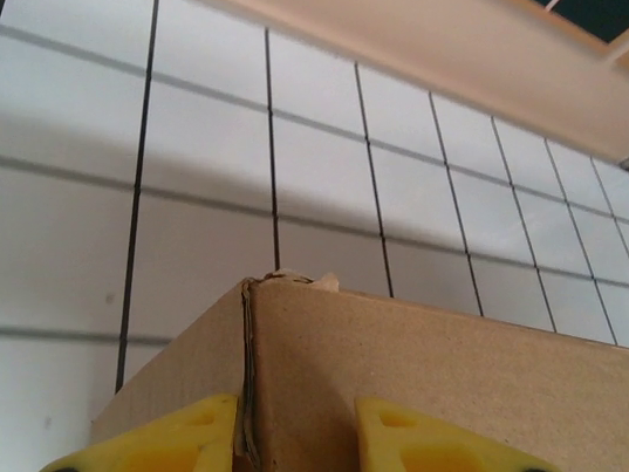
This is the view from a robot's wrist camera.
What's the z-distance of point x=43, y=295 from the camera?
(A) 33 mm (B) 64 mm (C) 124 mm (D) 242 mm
D

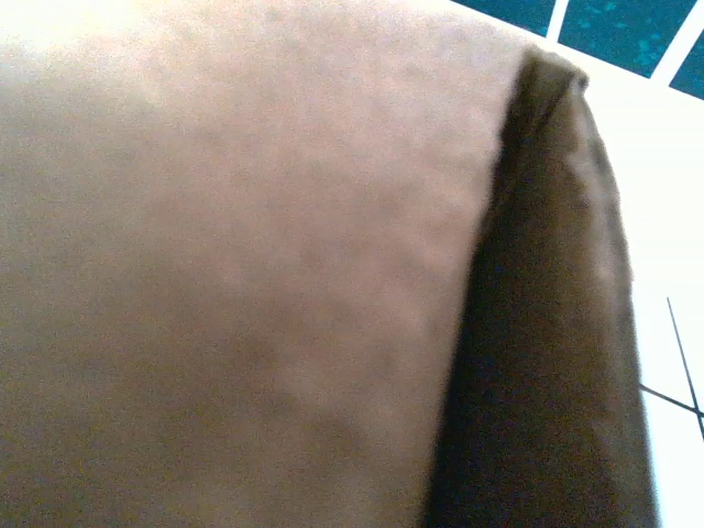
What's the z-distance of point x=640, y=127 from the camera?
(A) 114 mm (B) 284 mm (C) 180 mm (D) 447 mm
B

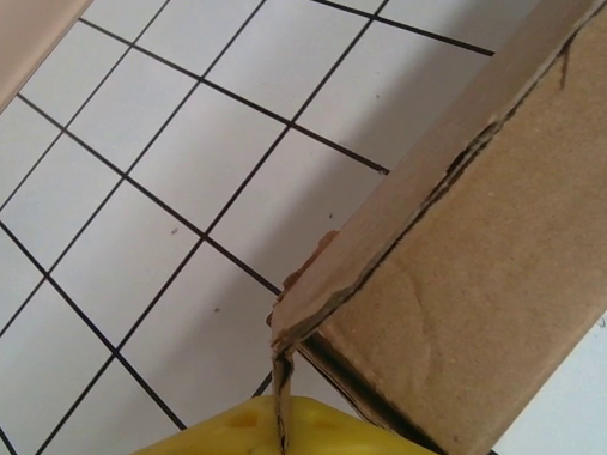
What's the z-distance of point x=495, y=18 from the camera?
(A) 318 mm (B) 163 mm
A

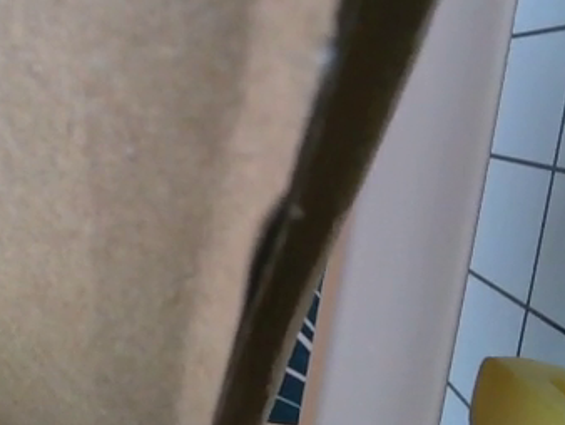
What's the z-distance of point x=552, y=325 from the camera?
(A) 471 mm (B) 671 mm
A

